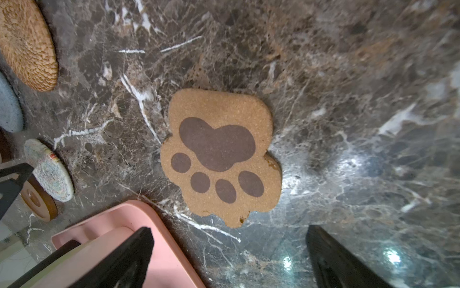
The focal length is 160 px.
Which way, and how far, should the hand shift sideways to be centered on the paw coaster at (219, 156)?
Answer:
left 0.010 m
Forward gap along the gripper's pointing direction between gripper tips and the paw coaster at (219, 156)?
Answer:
0.057 m
